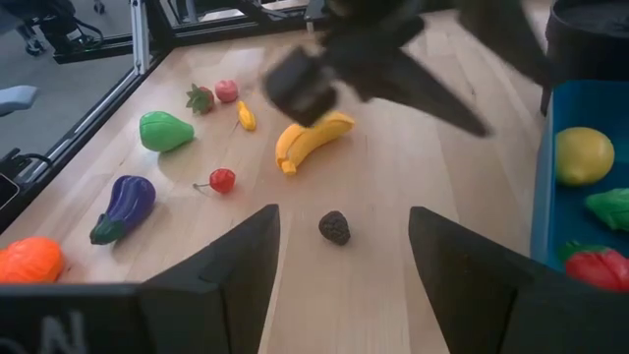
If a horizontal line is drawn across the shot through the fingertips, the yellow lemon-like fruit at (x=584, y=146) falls above it.
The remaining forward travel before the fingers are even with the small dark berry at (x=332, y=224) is 13.1 cm.
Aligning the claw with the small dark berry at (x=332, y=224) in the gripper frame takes 0.5 cm right and 7.1 cm down.
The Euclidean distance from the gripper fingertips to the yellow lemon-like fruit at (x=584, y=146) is 23.3 cm.
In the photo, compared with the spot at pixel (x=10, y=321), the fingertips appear higher.
